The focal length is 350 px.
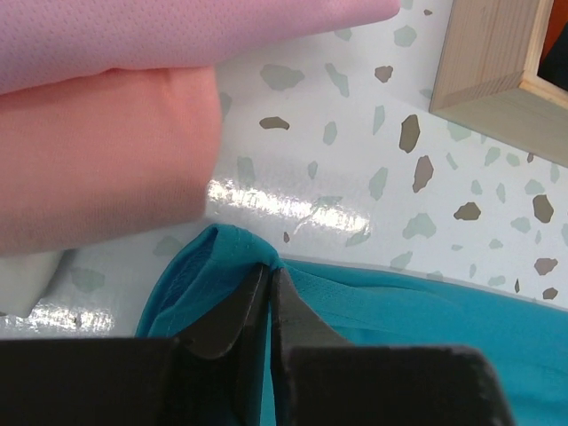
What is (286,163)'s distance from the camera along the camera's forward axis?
0.16 meters

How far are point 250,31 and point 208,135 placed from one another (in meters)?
0.03

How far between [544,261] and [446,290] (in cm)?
8.4

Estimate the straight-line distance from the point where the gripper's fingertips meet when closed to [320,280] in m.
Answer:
0.03

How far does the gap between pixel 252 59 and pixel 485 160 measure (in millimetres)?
145

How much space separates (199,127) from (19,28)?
0.143ft

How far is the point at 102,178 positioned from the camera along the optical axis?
9.3cm

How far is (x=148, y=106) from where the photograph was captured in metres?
0.10

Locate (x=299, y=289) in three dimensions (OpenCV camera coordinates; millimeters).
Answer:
(5, 35, 166)

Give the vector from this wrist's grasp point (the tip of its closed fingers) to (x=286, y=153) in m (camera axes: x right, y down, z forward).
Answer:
(0.007, -0.054, 0.015)

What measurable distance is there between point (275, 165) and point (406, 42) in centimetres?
9.7

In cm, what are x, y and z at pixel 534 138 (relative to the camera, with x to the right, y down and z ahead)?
(13.3, -4.2, 18.6)

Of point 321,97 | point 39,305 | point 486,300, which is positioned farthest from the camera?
point 486,300

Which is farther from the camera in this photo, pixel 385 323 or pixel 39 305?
pixel 385 323

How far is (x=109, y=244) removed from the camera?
0.468 ft

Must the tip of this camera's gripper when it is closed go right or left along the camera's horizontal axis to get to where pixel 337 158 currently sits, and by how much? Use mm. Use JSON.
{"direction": "right", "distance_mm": 32}

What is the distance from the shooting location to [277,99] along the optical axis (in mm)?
160

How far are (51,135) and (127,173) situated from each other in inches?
0.80

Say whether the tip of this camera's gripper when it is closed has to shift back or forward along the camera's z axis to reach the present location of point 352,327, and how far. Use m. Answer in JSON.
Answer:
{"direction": "forward", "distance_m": 0.032}

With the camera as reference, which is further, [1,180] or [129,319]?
[129,319]

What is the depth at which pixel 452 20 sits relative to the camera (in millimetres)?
184

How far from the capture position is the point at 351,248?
178mm

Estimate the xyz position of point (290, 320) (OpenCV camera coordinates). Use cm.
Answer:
(0.0, 2.6, 8.6)

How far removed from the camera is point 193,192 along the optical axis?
0.334 feet

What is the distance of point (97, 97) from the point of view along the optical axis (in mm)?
92

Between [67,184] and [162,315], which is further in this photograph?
[162,315]

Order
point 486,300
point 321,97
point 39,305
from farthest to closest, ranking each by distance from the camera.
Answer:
point 486,300, point 321,97, point 39,305
